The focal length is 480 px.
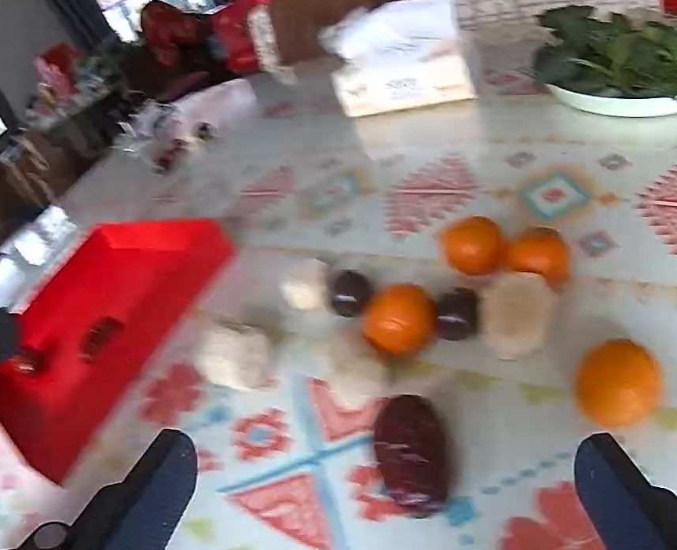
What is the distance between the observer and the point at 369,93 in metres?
0.466

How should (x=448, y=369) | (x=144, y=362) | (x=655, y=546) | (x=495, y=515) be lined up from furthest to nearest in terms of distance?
(x=144, y=362) → (x=448, y=369) → (x=495, y=515) → (x=655, y=546)

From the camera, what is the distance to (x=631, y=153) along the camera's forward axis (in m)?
0.285

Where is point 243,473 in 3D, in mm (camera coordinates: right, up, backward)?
(-49, -98, -223)

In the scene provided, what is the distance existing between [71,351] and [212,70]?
369.7 centimetres

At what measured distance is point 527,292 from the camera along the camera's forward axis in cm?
20.4

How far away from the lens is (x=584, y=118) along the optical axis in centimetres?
34.0

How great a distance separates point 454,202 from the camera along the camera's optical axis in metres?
0.320

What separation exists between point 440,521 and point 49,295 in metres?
0.467

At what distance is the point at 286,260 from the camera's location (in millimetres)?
349

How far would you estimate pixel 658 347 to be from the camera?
0.179m

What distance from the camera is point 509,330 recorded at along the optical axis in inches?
7.86

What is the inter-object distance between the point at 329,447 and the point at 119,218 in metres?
0.509

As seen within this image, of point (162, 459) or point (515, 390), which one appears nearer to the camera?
point (162, 459)

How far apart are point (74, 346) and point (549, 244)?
392mm

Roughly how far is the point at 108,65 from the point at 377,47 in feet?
11.989

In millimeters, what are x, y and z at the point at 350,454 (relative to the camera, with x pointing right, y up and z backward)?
(5, -81, -208)

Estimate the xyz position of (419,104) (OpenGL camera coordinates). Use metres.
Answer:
(0.077, 0.171, -0.454)

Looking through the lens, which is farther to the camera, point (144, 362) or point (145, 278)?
point (145, 278)

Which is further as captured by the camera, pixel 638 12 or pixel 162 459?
pixel 638 12

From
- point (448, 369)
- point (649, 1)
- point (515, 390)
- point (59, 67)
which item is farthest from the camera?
point (59, 67)

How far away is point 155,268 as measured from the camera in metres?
0.423

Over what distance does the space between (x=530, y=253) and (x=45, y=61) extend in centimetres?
477.3
